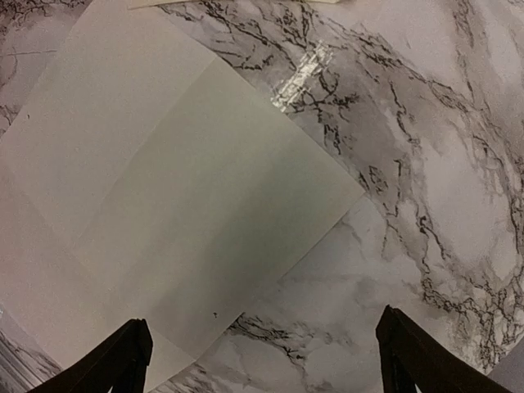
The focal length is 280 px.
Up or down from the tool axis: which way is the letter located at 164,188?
up
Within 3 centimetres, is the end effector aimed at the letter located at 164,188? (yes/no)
no
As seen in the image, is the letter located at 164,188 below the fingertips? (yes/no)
no
